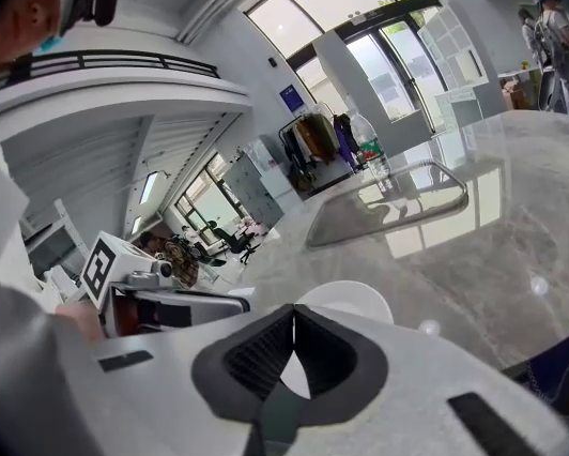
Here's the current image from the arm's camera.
Of the spot at pixel <342, 158> and the plate at pixel <352, 301>, the lower depth value goes to the plate at pixel <352, 301>.
Of the spot at pixel <229, 169> and the spot at pixel <249, 299>, the lower depth value goes to the spot at pixel <249, 299>.
Of the spot at pixel <426, 316> and the spot at pixel <273, 154>, the lower depth value goes to the spot at pixel <426, 316>.
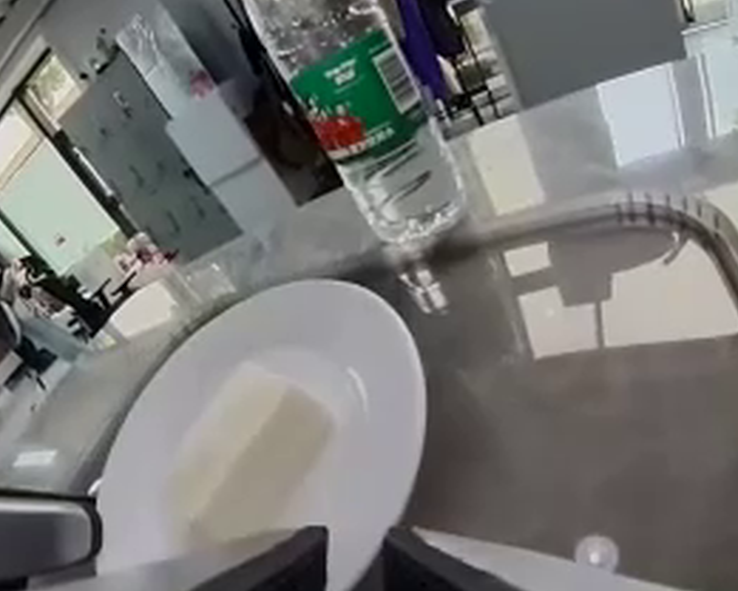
Of the spot at pixel <685, 72> and the plate at pixel <367, 359>, the lower depth value goes to the plate at pixel <367, 359>.
Of the spot at pixel <46, 83> and the spot at pixel <95, 362>, the lower depth value goes to the spot at pixel <95, 362>.
Of the spot at pixel <245, 328> and the spot at pixel <168, 171>, the lower depth value goes to the spot at pixel <245, 328>.
